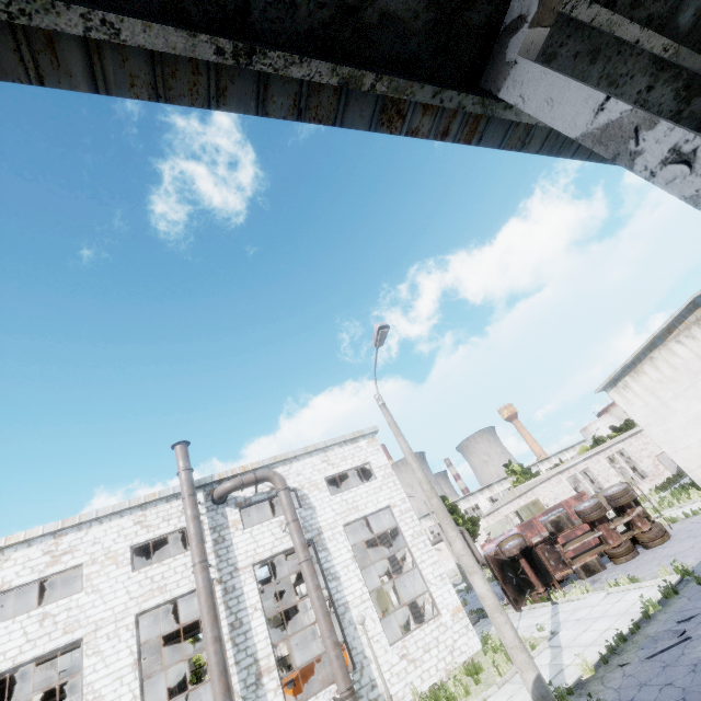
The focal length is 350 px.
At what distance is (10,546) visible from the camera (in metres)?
13.9

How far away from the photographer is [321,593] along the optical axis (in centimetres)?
1447

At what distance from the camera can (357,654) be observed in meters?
14.4

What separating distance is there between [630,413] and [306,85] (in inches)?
1171

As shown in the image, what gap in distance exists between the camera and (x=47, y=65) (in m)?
2.76

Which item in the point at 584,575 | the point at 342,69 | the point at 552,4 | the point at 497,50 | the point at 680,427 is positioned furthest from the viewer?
the point at 680,427

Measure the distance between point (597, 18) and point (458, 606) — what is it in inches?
798

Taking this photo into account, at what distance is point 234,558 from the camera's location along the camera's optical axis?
51.0 feet

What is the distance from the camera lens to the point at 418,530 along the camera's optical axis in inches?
721

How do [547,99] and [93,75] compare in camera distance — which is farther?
[547,99]

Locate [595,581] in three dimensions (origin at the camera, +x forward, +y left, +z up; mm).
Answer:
(16312, -11393, -10731)

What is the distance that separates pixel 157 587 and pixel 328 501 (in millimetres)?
7959

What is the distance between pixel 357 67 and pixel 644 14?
14.3ft

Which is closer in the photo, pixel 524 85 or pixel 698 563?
pixel 524 85

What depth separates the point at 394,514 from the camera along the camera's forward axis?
61.0 ft

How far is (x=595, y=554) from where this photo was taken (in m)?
17.5

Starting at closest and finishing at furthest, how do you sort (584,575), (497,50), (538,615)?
(497,50), (538,615), (584,575)

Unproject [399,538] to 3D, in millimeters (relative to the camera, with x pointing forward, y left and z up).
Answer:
(20234, -2814, -10844)

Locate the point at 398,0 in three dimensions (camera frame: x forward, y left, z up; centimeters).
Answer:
(342, -46, 341)

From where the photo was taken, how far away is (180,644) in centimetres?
2653

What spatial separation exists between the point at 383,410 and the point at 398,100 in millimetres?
9427

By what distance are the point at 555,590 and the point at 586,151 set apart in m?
20.1

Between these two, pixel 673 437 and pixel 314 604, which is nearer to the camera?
pixel 314 604
